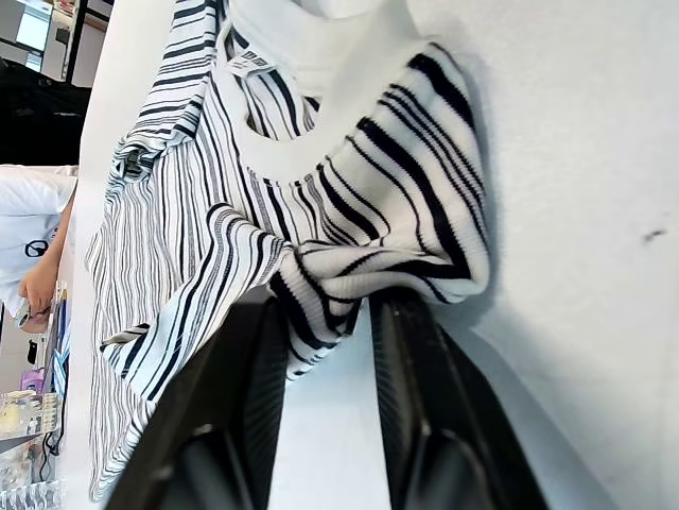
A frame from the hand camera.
What is the depth value of the spot at pixel (263,240), in m?
Answer:
Looks like 0.139 m.
Tell me the distance from the viewpoint to the spot at pixel (131,465). [m]
Answer:
Its depth is about 0.053 m.
From this vantage point, how far off is the spot at pixel (241,85), in m?
Answer:
It's about 0.173 m away.
